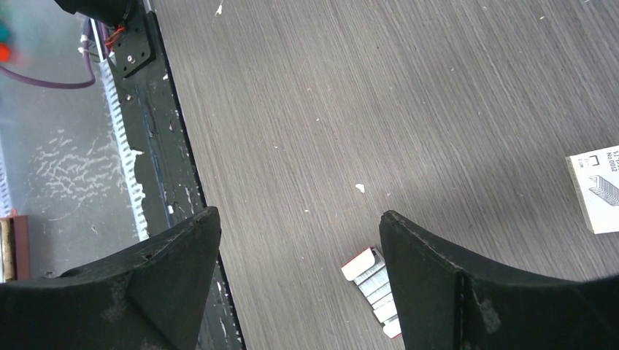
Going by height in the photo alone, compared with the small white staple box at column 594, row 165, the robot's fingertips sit lower.
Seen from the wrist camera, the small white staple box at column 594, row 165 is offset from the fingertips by 20 centimetres right.
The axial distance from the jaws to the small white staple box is 6 centimetres.
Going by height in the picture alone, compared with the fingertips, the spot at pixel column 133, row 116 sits higher.
